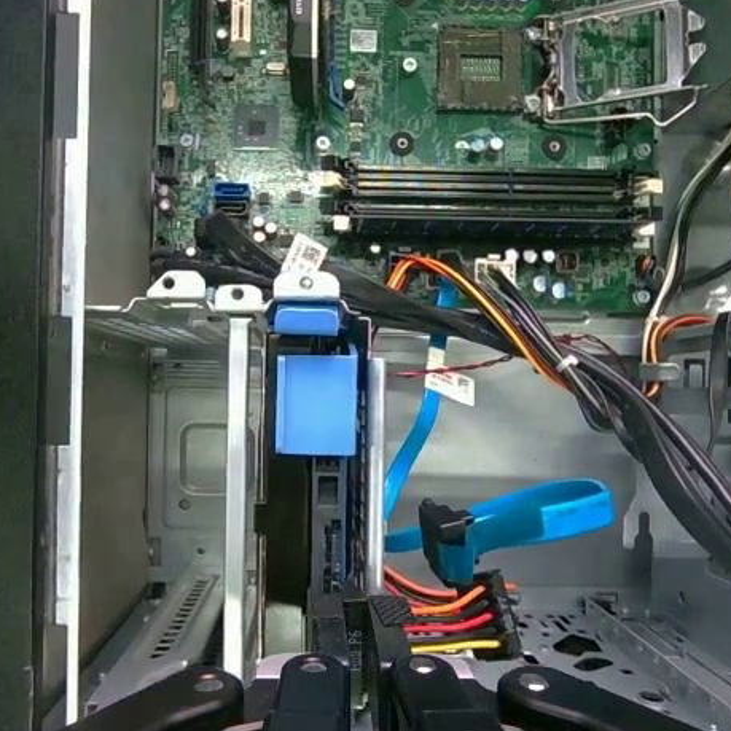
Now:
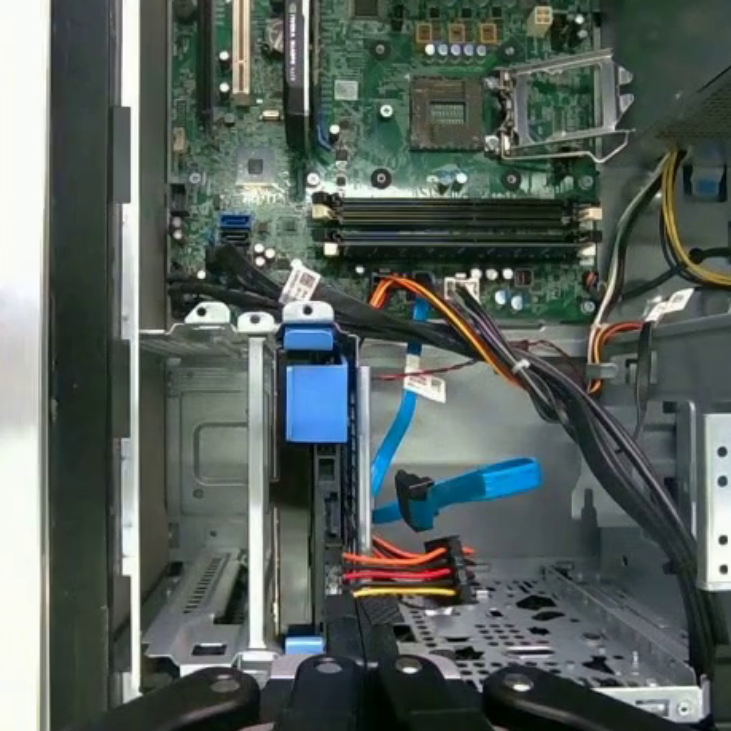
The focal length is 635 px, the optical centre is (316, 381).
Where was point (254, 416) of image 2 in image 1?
[234, 417]
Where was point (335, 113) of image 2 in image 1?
[350, 68]
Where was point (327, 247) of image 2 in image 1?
[337, 221]
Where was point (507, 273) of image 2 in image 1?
[548, 255]
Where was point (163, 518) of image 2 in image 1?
[140, 533]
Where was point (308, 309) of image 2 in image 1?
[306, 282]
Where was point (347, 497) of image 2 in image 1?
[355, 518]
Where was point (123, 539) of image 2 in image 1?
[58, 575]
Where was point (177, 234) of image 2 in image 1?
[164, 204]
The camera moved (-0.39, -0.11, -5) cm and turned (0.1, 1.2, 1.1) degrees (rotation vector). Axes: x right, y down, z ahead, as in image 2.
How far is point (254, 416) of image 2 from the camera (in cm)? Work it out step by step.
In image 1: (234, 417)
Lens distortion: small
Corrected for the turn = (234, 417) rotated by (-0.1, -1.2, -1.1) degrees = (221, 420)
Parallax in x = 221 - 254 = -33 px
Pixels from centre = 221 - 316 = -95 px
Depth = (focal length * move right - pixels from centre * move ahead) / parallax = (635 * (-0.39) - (-95) * (-5)) / (-33) = (-247.65 - 475) / (-33) = -722.65 / (-33) = 21.9 cm
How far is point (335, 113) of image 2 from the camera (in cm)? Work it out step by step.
In image 1: (350, 68)
Lens distortion: small
Corrected for the turn = (350, 68) rotated by (-0.1, -1.2, -1.1) degrees = (331, 69)
Parallax in y = 69 - 113 = -44 px
Pixels from centre = 69 - 381 = -312 px
Depth = (focal length * move down - pixels from centre * move ahead) / parallax = (635 * (-0.11) - (-312) * (-5)) / (-44) = (-69.85 - 1560) / (-44) = -1629.85 / (-44) = 37.0 cm
